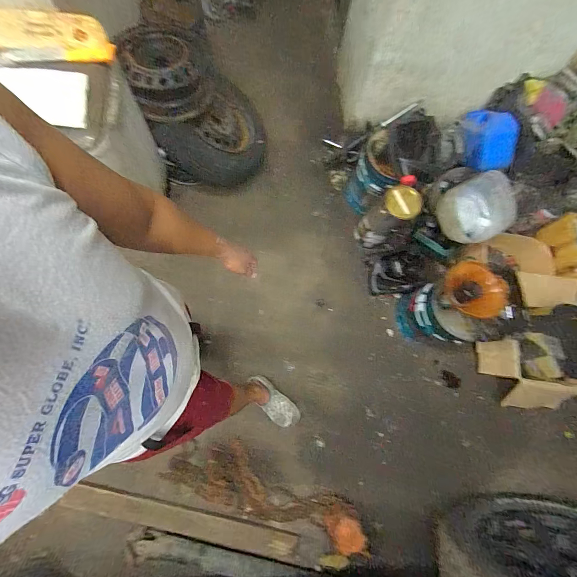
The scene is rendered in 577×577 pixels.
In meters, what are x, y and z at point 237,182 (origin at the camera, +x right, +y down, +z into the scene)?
(-0.277, -0.580, 1.625)

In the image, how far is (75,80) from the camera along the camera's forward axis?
2.730 ft

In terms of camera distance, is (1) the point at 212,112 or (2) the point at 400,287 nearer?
(1) the point at 212,112

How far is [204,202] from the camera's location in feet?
5.223

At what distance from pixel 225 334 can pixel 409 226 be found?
111.9 cm

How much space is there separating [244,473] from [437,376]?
104.7 centimetres

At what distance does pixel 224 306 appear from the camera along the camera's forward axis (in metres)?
1.483

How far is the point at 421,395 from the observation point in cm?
149.7

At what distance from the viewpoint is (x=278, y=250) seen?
161.4cm

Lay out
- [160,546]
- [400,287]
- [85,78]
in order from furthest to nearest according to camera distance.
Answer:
[400,287] → [160,546] → [85,78]

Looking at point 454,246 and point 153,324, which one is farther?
point 454,246

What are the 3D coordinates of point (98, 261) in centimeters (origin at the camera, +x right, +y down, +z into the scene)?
(-16.6, -2.4, 25.8)

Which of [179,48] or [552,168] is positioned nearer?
[179,48]

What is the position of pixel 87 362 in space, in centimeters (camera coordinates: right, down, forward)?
(-17.1, 6.4, 25.3)

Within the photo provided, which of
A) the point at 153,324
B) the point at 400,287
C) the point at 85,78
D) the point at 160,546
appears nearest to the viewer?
the point at 153,324

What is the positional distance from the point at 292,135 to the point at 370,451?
5.507 ft

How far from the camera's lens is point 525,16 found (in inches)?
46.54

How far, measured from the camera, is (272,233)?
5.425ft

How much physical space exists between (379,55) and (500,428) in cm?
183.8

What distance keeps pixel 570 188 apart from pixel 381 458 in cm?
172.1

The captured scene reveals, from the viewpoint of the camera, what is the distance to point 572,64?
130.9 centimetres

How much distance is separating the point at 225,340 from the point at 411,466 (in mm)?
1049

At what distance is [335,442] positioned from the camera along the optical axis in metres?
1.409
